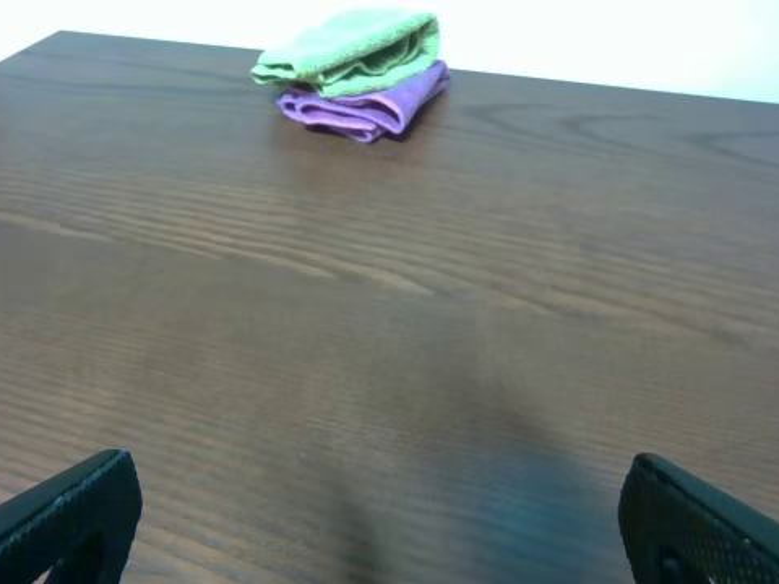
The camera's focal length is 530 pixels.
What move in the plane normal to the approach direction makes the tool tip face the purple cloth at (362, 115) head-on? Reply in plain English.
You point straight at the purple cloth at (362, 115) after moving 11 mm left and 12 mm up.

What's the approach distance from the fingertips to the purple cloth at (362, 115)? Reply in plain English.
The approach depth from the fingertips to the purple cloth at (362, 115) is about 389 mm.

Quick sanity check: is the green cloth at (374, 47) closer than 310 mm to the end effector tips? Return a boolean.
False

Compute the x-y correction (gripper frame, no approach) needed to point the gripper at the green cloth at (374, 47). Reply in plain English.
In the end effector's frame, pointing the fingers straight at the green cloth at (374, 47) calls for a shift of 2 mm left and 63 mm up.

